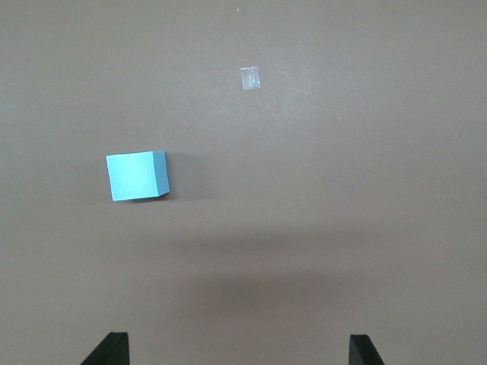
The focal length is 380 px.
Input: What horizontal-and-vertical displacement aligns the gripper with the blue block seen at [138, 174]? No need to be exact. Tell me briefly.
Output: 15 centimeters to the left and 7 centimeters up.
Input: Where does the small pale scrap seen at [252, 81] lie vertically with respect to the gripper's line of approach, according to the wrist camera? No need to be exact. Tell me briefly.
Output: Should be 20 centimeters up.
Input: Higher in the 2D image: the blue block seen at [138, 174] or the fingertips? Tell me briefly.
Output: In the 2D image, the blue block seen at [138, 174] appears higher than the fingertips.
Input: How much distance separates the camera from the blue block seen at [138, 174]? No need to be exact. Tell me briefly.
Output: About 48 centimeters from the camera.
